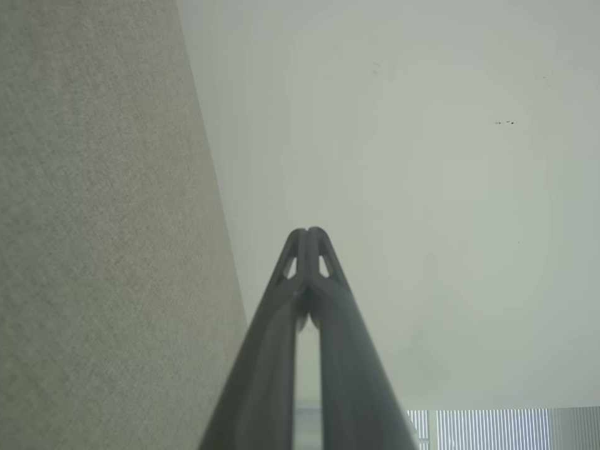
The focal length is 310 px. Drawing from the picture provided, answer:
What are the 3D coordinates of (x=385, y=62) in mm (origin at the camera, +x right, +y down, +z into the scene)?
(147, -282, 511)

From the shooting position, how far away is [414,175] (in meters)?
0.624

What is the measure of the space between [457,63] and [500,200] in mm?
308

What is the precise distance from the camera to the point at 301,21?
1.588 feet

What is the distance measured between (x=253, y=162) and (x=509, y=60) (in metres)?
0.501

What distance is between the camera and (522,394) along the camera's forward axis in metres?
0.928

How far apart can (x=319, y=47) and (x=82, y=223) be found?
46.7 centimetres

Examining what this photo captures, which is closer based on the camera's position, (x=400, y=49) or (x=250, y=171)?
(x=400, y=49)

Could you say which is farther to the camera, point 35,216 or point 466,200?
point 466,200

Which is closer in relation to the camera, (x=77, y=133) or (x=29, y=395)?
(x=29, y=395)

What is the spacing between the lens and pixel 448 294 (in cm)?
78.9

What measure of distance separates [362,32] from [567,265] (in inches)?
28.67

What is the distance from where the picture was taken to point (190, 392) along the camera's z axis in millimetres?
324

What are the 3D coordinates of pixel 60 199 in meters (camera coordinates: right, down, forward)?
(-0.128, -0.014, 0.170)

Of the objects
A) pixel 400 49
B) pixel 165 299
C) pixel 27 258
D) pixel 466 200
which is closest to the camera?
pixel 27 258

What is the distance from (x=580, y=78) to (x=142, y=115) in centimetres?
68.4

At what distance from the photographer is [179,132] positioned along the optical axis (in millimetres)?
312

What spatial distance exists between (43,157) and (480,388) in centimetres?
117.1

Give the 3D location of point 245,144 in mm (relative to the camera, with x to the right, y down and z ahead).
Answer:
(-108, -161, 609)

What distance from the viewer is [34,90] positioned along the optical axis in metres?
0.152

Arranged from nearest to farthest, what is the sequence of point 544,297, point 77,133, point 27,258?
point 27,258 < point 77,133 < point 544,297

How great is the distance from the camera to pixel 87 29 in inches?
7.26

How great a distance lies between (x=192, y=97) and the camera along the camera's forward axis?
0.351m
